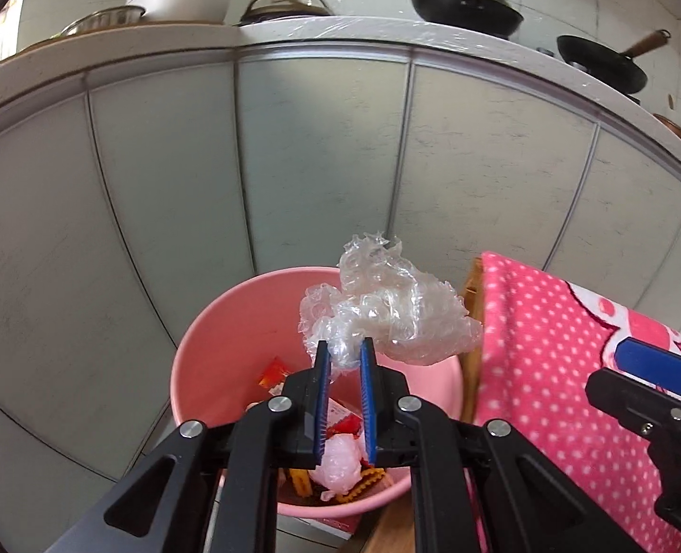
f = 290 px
- Distance of the round pink plastic bin at pixel [203, 340] from the lens?
- 8.8 inches
- What distance is the pink polka-dot towel at pixel [558, 364] from the camera at?
- 7.9 inches
- The pink polka-dot towel at pixel [558, 364] and the spot at pixel [565, 220]: distance?
- 17.7 inches
- What's the distance from my viewpoint to the spot at pixel [209, 106]?
- 18.4 inches
- distance from camera to the spot at pixel [586, 238]?
- 19.0 inches
- The spot at pixel [129, 206] and the spot at pixel [565, 220]: how much farther off is the second one?
- 4.5 inches
- Report the depth value at the spot at pixel [448, 214].
- 22.6 inches
